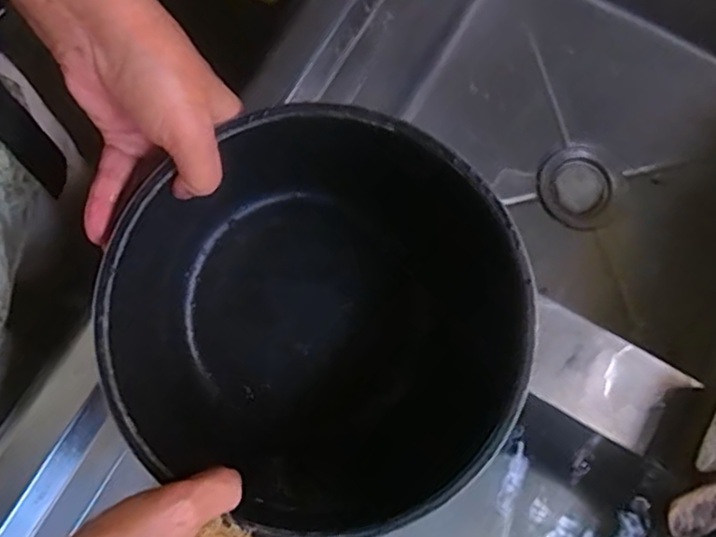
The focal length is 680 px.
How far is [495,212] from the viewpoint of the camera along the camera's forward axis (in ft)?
1.22

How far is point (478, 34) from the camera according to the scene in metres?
0.91

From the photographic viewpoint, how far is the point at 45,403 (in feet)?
1.77

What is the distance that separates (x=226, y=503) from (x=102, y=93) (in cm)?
21.3

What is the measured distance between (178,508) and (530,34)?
0.81 meters

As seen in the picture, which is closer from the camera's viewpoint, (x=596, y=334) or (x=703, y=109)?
(x=596, y=334)

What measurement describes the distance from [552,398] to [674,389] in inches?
3.95

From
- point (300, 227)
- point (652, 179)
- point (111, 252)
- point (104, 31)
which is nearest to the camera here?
point (104, 31)

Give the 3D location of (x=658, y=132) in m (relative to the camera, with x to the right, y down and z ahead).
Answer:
(0.386, -0.176, 0.894)

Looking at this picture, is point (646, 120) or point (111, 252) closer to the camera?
point (111, 252)

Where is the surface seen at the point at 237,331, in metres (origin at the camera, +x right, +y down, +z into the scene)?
(-0.094, 0.048, 0.517)

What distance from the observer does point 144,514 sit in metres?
0.31

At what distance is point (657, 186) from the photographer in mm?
876

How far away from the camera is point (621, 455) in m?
0.66

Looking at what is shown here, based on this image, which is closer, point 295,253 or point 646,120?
point 295,253

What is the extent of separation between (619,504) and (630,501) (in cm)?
1.3

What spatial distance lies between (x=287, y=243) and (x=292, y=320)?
60 millimetres

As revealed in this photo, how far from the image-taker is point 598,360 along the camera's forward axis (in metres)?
0.53

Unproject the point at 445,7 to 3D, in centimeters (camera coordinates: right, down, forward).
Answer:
(11.5, -34.7, 90.9)

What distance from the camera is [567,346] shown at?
0.53 m

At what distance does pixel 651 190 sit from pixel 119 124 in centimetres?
72.1

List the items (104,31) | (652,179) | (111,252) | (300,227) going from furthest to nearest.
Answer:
(652,179), (300,227), (111,252), (104,31)

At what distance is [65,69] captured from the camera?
32.0 centimetres
